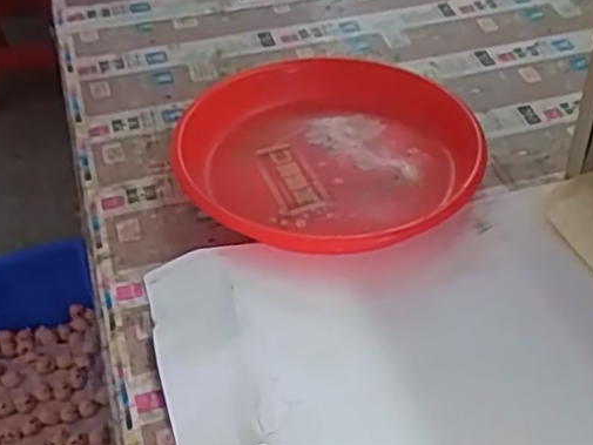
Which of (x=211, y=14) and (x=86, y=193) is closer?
(x=86, y=193)

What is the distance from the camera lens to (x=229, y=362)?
1.494 feet

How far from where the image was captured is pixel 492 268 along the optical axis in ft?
1.66

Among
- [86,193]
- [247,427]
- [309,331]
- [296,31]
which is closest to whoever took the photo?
[247,427]

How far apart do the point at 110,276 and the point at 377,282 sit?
192 mm

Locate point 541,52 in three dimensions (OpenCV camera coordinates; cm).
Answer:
(23.9, -16.3, 71.1)

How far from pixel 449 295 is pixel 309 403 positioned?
13.1 centimetres

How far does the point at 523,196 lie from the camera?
0.57 meters

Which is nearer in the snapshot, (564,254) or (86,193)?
(564,254)

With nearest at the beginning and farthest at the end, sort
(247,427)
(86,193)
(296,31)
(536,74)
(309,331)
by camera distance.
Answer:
1. (247,427)
2. (309,331)
3. (86,193)
4. (536,74)
5. (296,31)

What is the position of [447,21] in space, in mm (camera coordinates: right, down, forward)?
(158, -203, 771)

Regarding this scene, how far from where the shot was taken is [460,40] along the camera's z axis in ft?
2.44

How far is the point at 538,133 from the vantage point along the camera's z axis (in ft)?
2.05

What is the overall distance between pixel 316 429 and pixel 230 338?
8.9 centimetres

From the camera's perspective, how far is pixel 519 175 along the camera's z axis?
1.941 feet

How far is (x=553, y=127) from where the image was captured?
2.065 ft

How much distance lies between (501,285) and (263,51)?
1.250 ft

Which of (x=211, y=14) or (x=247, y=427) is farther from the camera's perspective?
(x=211, y=14)

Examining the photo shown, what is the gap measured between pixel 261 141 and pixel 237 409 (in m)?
0.27

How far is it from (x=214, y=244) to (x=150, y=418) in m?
0.14

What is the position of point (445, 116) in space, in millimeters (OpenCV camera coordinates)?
(128, -88, 623)

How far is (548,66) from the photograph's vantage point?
0.70 metres

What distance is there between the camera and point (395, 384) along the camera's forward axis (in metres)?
0.43
